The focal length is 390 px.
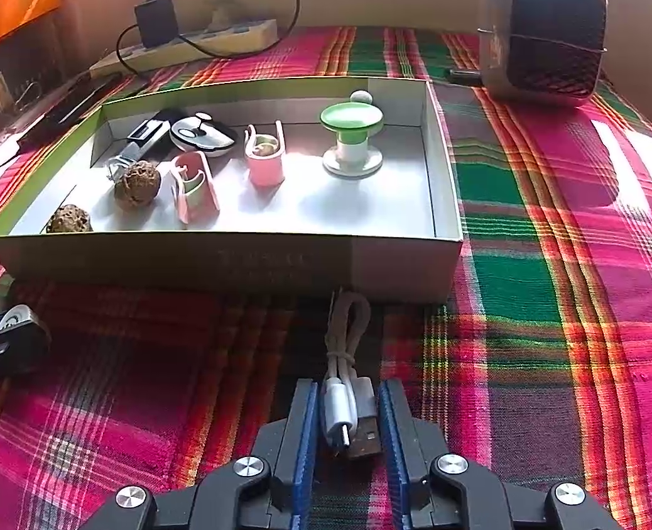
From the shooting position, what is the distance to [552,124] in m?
0.260

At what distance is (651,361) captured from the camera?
4.73 inches

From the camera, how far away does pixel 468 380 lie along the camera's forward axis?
12.7 centimetres

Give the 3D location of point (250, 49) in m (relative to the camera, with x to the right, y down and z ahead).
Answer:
(-0.089, -0.250, 0.394)

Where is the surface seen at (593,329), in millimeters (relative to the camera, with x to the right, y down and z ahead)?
(114, 26, 134)

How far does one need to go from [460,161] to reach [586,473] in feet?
0.594

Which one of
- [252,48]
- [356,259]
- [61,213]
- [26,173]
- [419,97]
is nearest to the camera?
[356,259]

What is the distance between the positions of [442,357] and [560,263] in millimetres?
81

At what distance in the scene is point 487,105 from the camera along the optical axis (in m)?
0.278

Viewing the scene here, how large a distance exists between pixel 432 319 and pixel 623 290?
0.104m

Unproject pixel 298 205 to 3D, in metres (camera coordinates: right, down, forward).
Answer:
(-0.014, -0.030, 0.194)

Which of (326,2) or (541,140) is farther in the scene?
(326,2)

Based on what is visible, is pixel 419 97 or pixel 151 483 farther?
pixel 419 97

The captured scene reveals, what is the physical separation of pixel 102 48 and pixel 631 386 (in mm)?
759

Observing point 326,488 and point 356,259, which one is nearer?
point 326,488

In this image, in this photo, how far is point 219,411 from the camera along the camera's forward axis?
12.5cm

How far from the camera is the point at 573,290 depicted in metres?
0.148

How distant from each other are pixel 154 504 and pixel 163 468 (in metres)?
0.054

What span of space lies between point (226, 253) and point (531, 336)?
0.400 ft

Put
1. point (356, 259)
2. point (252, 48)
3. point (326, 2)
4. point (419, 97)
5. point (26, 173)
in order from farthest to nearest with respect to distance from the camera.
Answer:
point (326, 2) → point (252, 48) → point (26, 173) → point (419, 97) → point (356, 259)

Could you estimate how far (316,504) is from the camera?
0.102 meters

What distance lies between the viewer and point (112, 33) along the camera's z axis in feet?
1.577

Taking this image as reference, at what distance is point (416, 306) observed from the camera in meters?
0.149
